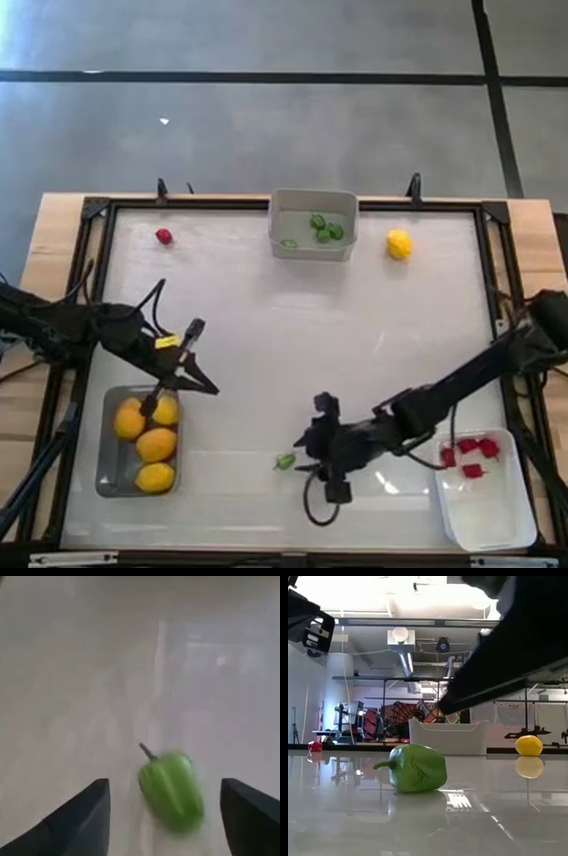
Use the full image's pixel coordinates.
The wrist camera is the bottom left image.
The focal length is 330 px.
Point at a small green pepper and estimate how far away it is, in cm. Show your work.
Location: (172, 789)
Endpoints: (161, 754), (181, 833)
Span in the image = √((181 - 161)² + (833 - 754)²) = 81 px
True span ≈ 3.8 cm
Distance from the camera = focal length × true span / span in the image = 330 × 3.8 / 81 = 15.5 cm
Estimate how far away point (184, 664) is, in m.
0.209
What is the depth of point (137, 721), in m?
0.191
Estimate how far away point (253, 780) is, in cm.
16.6
